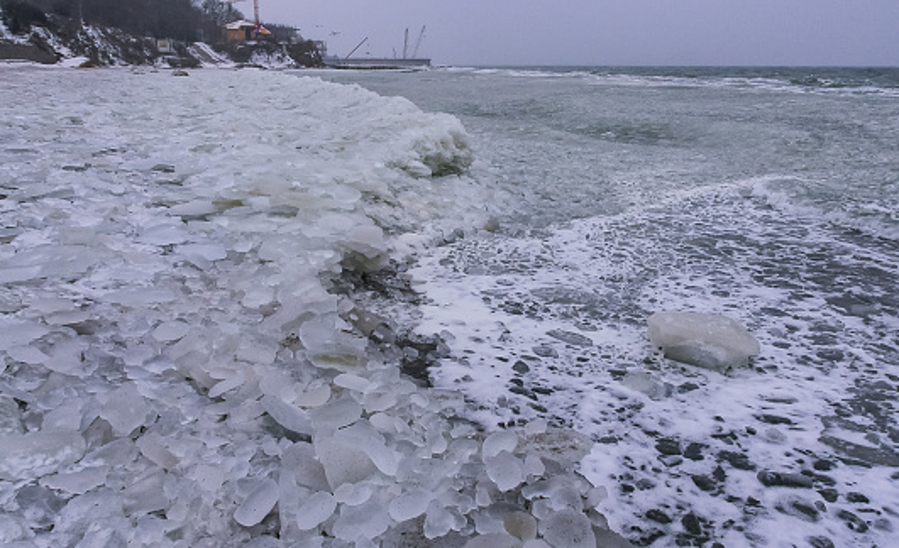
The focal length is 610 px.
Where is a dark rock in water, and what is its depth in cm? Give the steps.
Location: (784, 479)
Edges: (755, 476), (811, 482)
Span in the image = √((811 - 755)² + (482 - 476)²) = 56 px
Physical span ≈ 20.3 cm
Distance from the camera = focal length · physical span / span in the image = 610 · 20.3 / 56 = 221.1 cm
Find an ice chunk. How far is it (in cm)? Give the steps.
Location: (703, 339)
Edges: (649, 327), (759, 350)
Span in the image = √((759 - 649)² + (350 - 327)²) = 112 px
Physical span ≈ 54.2 cm
Distance from the camera = focal length · physical span / span in the image = 610 · 54.2 / 112 = 295.2 cm
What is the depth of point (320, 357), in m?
2.525
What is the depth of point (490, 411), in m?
2.566
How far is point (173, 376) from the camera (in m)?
2.337
